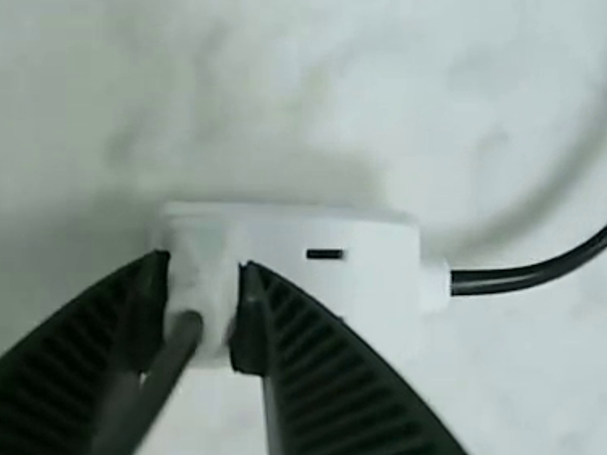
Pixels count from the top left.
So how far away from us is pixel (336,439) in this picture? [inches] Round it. I'd say 4 in.
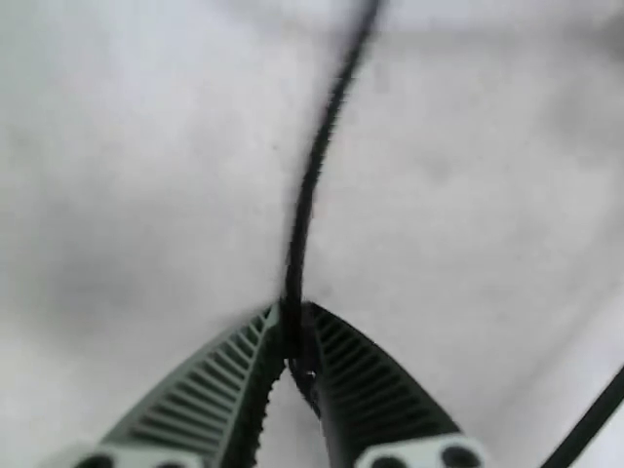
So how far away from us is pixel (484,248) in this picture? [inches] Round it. I'd say 5 in.
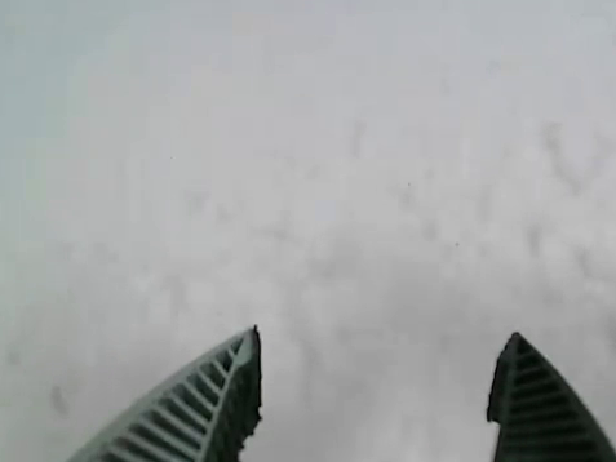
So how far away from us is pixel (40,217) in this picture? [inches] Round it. I'd say 9 in.
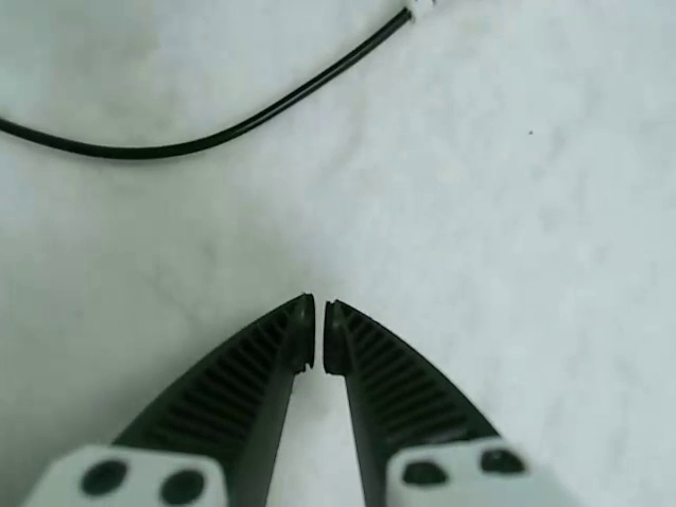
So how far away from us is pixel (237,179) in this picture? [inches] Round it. I'd say 6 in.
